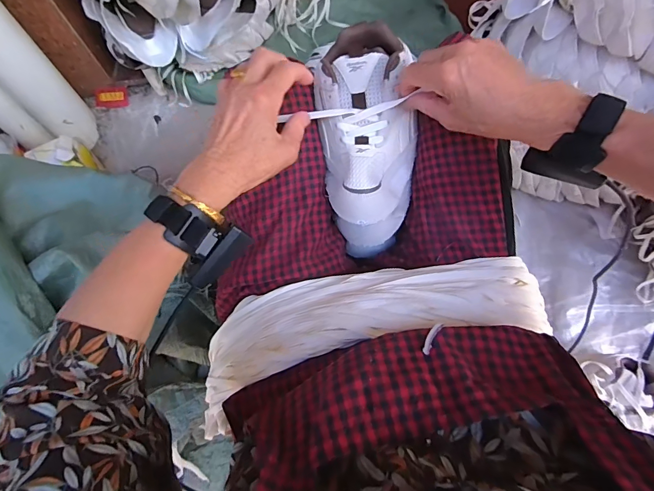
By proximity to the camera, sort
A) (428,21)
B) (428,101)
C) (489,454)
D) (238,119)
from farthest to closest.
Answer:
1. (428,21)
2. (428,101)
3. (238,119)
4. (489,454)

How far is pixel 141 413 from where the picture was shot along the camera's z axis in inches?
11.79

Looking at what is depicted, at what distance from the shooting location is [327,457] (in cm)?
21.6

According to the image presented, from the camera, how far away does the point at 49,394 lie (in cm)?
24.4

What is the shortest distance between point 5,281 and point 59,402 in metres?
0.404

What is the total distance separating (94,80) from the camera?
96.7 cm

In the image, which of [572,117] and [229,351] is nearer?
[572,117]

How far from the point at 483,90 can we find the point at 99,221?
697 millimetres

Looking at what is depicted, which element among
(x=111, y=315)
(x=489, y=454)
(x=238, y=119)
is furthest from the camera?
(x=238, y=119)

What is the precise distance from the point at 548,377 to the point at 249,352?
0.867 feet

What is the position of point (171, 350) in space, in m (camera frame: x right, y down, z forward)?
(-0.208, 0.141, 0.491)

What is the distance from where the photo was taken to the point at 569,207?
809 millimetres

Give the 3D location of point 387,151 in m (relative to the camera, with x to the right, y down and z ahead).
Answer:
(0.068, -0.105, 0.408)

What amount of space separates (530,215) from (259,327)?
26.92 inches

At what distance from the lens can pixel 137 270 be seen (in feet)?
0.934

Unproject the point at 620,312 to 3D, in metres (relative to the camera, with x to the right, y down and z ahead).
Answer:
(0.584, 0.134, 0.731)

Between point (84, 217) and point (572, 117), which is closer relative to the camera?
point (572, 117)

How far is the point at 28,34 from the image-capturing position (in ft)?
2.647

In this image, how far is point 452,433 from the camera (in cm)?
23.2

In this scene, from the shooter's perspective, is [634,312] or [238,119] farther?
[634,312]

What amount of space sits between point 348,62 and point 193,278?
0.284 metres

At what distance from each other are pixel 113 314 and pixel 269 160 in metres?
0.179

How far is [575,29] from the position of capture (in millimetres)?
624
